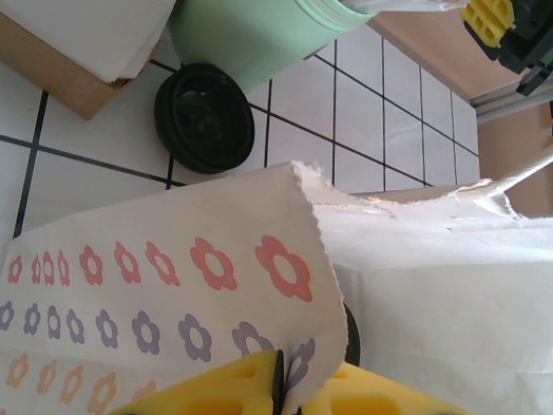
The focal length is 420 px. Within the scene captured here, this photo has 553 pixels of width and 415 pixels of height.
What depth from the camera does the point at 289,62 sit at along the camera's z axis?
354 mm

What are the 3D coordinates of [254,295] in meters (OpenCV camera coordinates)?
(-0.005, 0.019, 0.092)

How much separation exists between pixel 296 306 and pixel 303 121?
1.316 ft

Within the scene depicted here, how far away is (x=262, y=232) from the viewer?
86 mm

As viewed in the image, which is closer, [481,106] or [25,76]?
[25,76]

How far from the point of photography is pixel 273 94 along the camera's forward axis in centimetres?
44.3

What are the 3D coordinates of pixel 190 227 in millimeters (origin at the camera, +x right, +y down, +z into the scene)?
(-21, 5, 104)

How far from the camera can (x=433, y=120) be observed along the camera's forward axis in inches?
26.35

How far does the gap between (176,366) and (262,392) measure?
5.9cm

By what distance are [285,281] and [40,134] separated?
0.888ft

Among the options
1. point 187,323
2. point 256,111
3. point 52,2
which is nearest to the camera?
point 187,323

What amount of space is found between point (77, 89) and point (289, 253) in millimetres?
256

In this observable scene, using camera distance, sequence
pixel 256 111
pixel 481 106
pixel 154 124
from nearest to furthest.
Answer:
pixel 154 124, pixel 256 111, pixel 481 106

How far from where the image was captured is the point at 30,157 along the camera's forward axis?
282 mm

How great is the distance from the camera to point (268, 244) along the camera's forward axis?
85 millimetres

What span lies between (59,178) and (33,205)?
2.5 centimetres

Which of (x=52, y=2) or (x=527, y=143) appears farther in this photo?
(x=527, y=143)

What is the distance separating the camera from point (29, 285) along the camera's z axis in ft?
0.692

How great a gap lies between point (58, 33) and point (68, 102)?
5.5 centimetres

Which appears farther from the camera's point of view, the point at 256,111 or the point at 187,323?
the point at 256,111

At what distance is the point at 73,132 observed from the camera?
303 mm

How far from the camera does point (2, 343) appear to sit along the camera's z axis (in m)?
0.226

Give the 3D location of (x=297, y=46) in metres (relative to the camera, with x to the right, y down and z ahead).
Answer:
(0.016, -0.124, 0.326)
